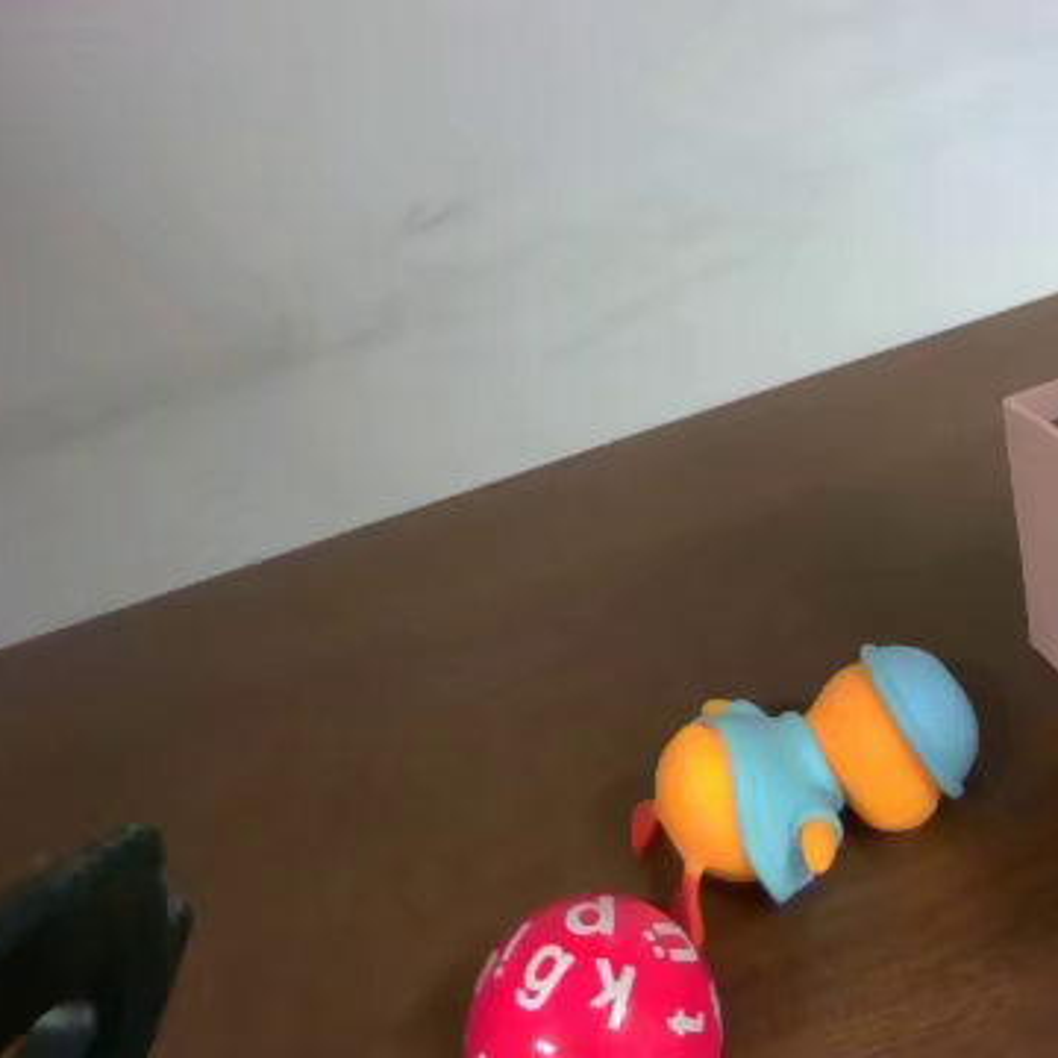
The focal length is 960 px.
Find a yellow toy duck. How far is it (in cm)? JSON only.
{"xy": [765, 774], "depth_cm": 28.7}
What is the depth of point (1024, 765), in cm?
30.9
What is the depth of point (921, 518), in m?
0.45
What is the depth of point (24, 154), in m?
0.52
